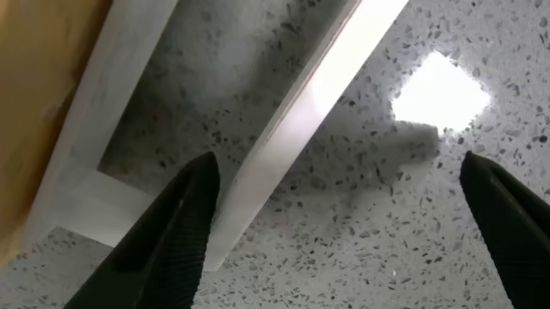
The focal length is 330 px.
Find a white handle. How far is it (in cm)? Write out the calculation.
Position in the image: (300, 110)
Endpoints: (274, 114), (310, 138)
Size in pixels = sqrt((310 - 274)^2 + (138 - 114)^2) = 43 px
Real size: about 1.3 cm
Depth = focal length * real size / size in pixels = 330 * 1.3 / 43 = 10.0 cm
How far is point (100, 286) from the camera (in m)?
0.07
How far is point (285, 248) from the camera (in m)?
0.16
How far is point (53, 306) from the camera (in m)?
0.16
